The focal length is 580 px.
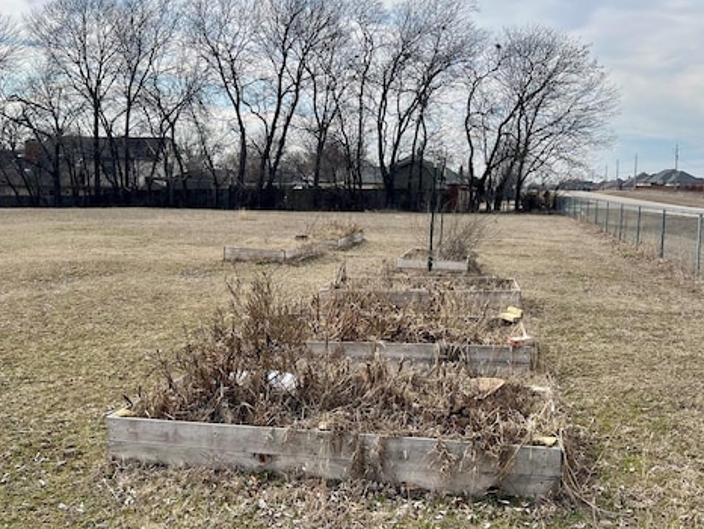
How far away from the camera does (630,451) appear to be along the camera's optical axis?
3.41 metres

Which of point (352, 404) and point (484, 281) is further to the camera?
point (484, 281)

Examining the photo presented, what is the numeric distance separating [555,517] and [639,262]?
10321mm

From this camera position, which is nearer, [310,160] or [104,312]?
[104,312]

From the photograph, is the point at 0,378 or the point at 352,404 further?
the point at 0,378

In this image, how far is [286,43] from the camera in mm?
33589

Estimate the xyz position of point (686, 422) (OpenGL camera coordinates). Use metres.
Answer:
(2.16, -1.02, -3.84)

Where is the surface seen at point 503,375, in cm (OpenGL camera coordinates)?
(114, -83, -443)

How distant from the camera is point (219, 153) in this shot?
122 ft

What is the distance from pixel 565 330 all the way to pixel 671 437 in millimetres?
2644

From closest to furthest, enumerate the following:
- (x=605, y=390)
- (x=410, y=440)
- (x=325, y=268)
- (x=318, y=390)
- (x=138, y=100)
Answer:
(x=410, y=440), (x=318, y=390), (x=605, y=390), (x=325, y=268), (x=138, y=100)

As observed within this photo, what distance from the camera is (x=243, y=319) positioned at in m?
4.66

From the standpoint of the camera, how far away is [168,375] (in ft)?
11.6

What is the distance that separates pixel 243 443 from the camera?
122 inches

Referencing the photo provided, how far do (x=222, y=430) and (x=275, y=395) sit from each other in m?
0.44

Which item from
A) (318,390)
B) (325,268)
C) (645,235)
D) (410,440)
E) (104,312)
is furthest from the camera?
(645,235)

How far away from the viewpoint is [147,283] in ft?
28.6

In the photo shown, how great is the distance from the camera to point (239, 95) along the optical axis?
3422 centimetres

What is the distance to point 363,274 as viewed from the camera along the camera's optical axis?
9.44 meters

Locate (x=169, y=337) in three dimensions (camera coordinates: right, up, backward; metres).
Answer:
(-1.80, -0.72, -5.76)

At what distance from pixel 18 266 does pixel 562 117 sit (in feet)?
106

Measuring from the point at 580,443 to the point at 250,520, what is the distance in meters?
1.95

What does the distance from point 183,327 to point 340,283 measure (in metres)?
1.79
